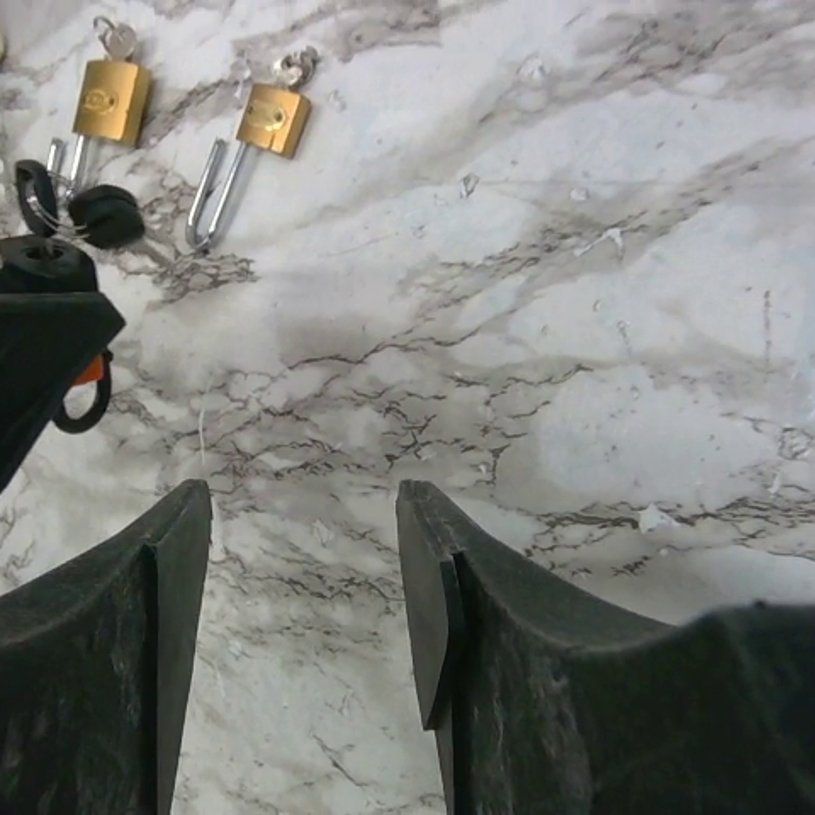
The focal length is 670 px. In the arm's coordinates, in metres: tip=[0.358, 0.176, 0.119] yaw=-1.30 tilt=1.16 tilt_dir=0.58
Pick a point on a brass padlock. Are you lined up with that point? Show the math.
Brass padlock: at (275, 111)
Going straight down, the gripper lands at: (480, 505)
Offset right in the picture: about -0.075 m
Offset up in the picture: about 0.169 m
Picture right, in the arm's axes = (cos(yaw), sin(yaw)) = (cos(-1.30), sin(-1.30)) = (0.267, -0.964)
Picture up, in the arm's axes = (-sin(yaw), cos(yaw)) = (0.964, 0.267)
Move = offset right * picture right + offset up * picture up = -0.075 * (0.267, -0.964) + 0.169 * (0.964, 0.267) = (0.143, 0.117) m
Target = tip + move = (0.358, 0.176) + (0.143, 0.117) = (0.501, 0.293) m
Distance to move = sqrt(0.143^2 + 0.117^2) = 0.185 m
Lined up (within 0.02 m)? 0.185 >= 0.02, so no
